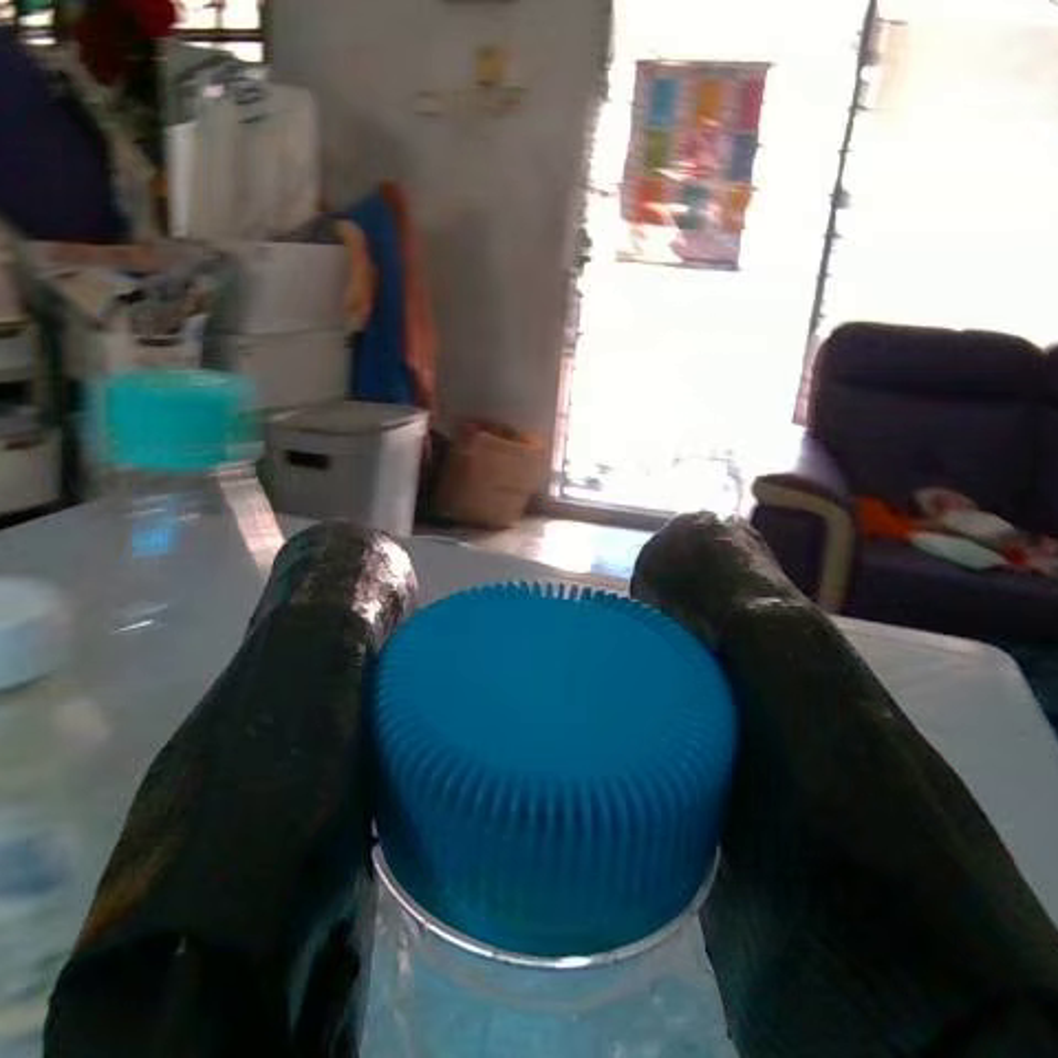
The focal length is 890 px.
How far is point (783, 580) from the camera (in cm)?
8.5
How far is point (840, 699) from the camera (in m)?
0.07
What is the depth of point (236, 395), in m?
0.18
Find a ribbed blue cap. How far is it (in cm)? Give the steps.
Location: (554, 728)
Edge pixels: (554, 587), (554, 955)
Size in the image = 955 − 587 = 368 px
Real size ≈ 3.0 cm
Distance from the camera = focal length × real size / size in the image = 890 × 3.0 / 368 = 7.3 cm
